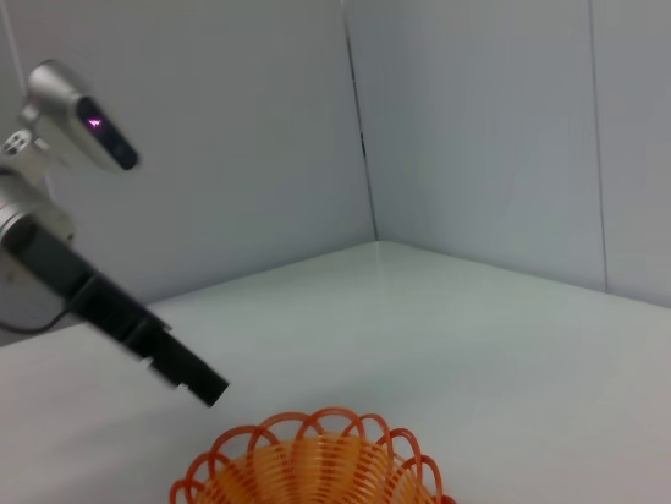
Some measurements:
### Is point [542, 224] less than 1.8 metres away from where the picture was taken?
Yes.

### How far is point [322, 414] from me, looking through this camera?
The depth is 0.423 metres.

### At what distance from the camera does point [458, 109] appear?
Around 0.801 metres.

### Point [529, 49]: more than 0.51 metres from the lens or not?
Yes.

